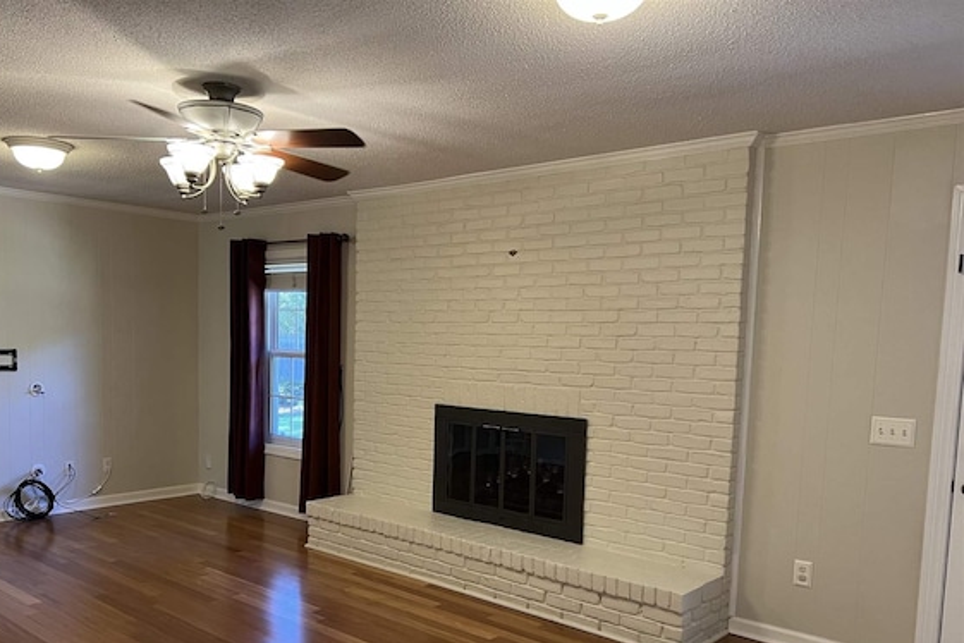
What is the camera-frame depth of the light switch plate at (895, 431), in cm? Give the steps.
Edge pixels: (869, 430), (915, 433)
Real size across the view: about 19.2 cm
Apparent size = sqrt((915 - 869)^2 + (433 - 430)^2) = 46 px
Focal length: about 810 px
Distance = focal length * real size / apparent size = 810 * 19.2 / 46 = 338.1 cm
